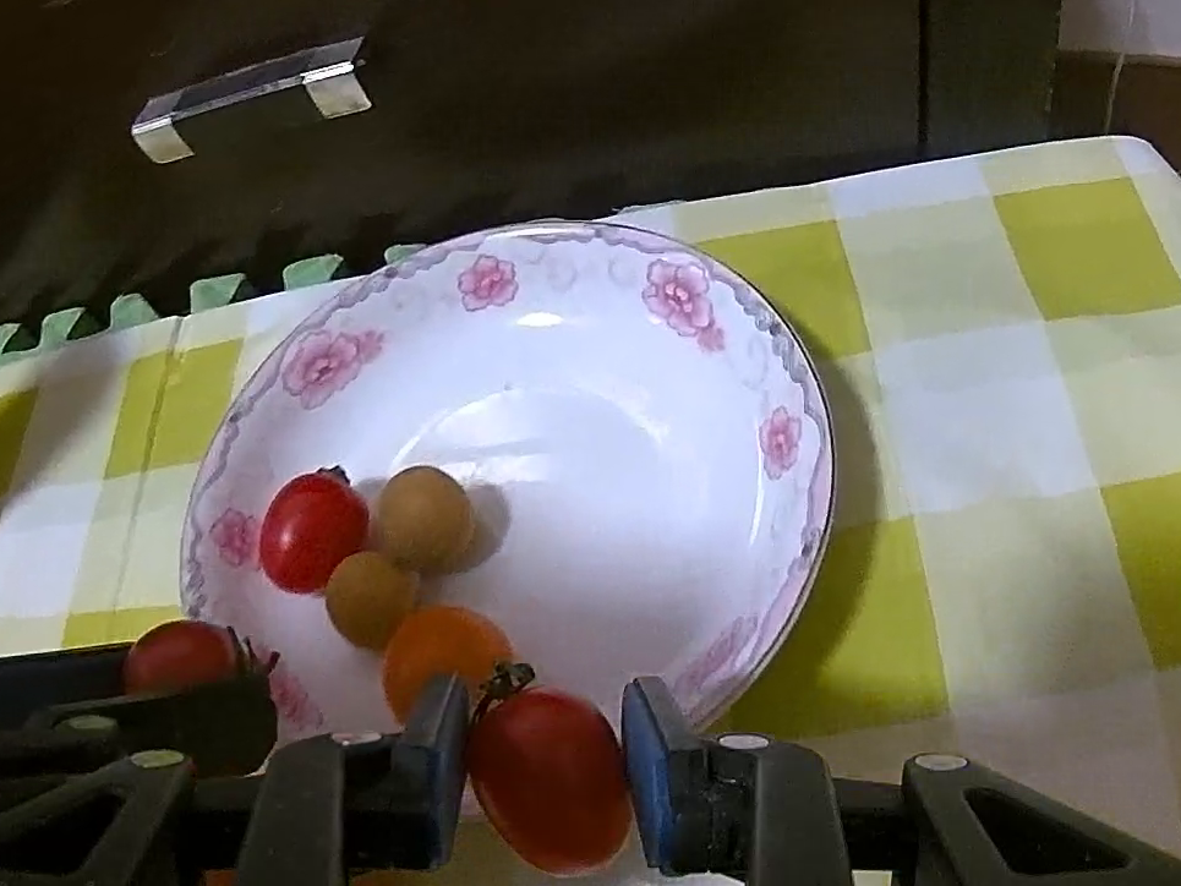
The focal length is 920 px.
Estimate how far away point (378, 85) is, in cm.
28.8
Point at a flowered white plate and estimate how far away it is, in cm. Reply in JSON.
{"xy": [628, 416], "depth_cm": 26.6}
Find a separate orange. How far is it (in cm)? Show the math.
Pixel: (444, 638)
Endpoints: (384, 675), (502, 631)
Apparent size = sqrt((502 - 384)^2 + (675 - 631)^2) = 126 px
Physical size: about 3.0 cm
Depth = focal length * physical size / apparent size = 920 * 3.0 / 126 = 21.9 cm
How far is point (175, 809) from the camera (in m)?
0.08
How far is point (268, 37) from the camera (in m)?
0.27
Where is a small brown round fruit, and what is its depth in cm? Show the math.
Pixel: (370, 594)
Endpoints: (340, 633), (393, 563)
Apparent size = sqrt((393 - 340)^2 + (633 - 563)^2) = 88 px
Physical size: about 2.4 cm
Depth = focal length * physical size / apparent size = 920 * 2.4 / 88 = 25.1 cm
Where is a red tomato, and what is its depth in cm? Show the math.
Pixel: (316, 521)
Endpoints: (266, 574), (352, 487)
Apparent size = sqrt((352 - 266)^2 + (574 - 487)^2) = 122 px
Physical size: about 3.5 cm
Depth = focal length * physical size / apparent size = 920 * 3.5 / 122 = 26.4 cm
